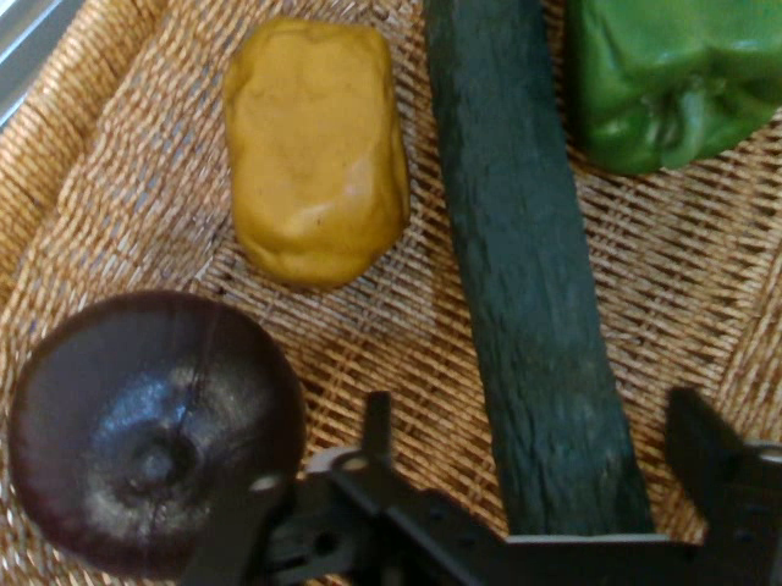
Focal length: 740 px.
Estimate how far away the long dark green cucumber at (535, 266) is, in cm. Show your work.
True span ≈ 3.5 cm
Edges: (463, 282), (588, 255)
Apparent span = sqrt((588 - 463)^2 + (282 - 255)^2) = 128 px
Depth = focal length * true span / apparent span = 740 * 3.5 / 128 = 20.2 cm
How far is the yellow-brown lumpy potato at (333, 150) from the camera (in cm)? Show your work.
True span ≈ 5.4 cm
Edges: (229, 158), (403, 145)
Apparent span = sqrt((403 - 229)^2 + (158 - 145)^2) = 174 px
Depth = focal length * true span / apparent span = 740 * 5.4 / 174 = 23.0 cm
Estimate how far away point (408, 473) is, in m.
0.245
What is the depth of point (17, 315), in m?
0.227
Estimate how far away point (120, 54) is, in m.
0.232
